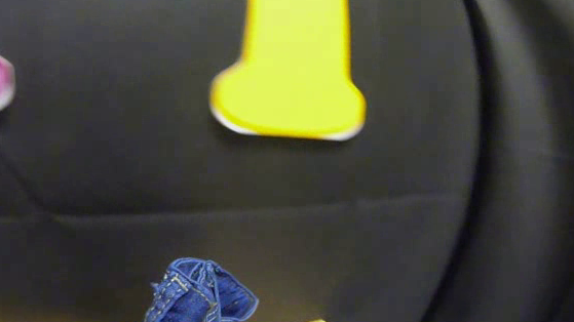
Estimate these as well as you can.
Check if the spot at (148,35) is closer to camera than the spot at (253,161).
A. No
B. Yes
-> B
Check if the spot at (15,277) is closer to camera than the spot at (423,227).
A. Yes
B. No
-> A
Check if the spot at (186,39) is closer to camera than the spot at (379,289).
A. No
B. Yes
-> B
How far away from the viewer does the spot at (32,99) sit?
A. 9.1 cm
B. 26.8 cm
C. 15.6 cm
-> B
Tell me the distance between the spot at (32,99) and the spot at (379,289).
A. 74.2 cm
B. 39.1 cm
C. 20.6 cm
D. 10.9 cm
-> A
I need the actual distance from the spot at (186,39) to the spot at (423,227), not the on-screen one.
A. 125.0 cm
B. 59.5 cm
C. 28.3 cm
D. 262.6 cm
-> B
